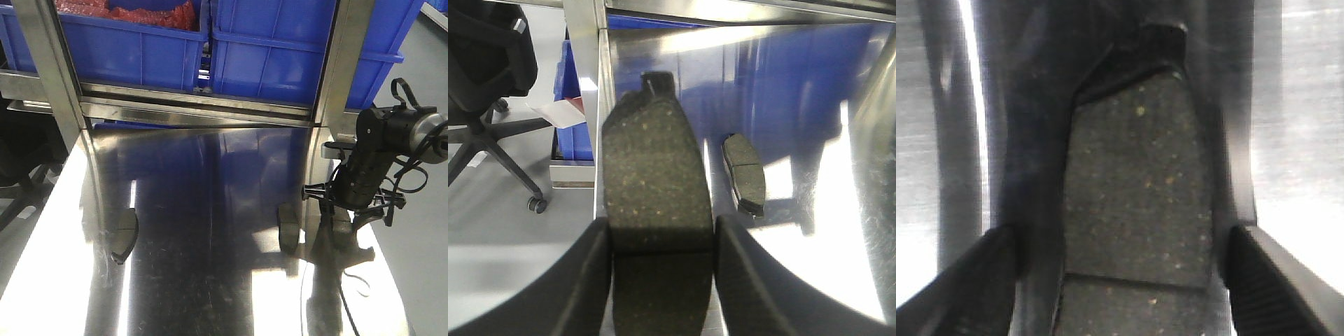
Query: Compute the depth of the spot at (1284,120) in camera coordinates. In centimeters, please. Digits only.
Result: 11.2
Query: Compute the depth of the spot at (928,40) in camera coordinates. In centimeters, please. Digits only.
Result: 11.1
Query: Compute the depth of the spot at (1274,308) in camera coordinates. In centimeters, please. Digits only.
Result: 9.4
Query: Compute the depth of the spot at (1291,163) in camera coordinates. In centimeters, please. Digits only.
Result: 11.6
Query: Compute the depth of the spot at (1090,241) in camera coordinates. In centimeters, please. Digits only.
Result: 11.5
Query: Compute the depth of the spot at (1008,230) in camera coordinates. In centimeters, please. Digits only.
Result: 11.5
